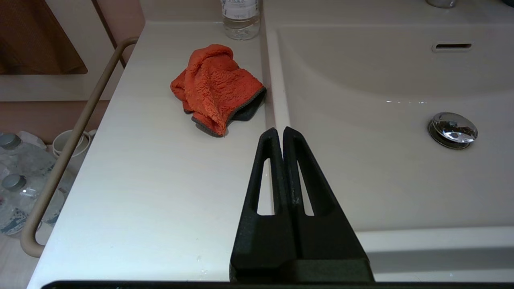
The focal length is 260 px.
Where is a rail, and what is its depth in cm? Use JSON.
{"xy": [64, 160], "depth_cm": 35.5}
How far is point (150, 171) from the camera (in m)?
0.301
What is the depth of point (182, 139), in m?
0.332
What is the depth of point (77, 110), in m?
0.728
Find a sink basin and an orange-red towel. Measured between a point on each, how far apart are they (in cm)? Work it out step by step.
Sink basin: pixel (381, 181), depth ≈ 35.6 cm
Orange-red towel: pixel (214, 86), depth ≈ 32.4 cm
Gap in the image plane ≈ 25.2 cm
Depth gap = 35.6 - 32.4 = 3.2 cm
Distance = sqrt(gap in the image plane^2 + depth gap^2) = sqrt(25.2^2 + 3.2^2) = 25.4 cm
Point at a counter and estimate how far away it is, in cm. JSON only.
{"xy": [161, 181], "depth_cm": 29.4}
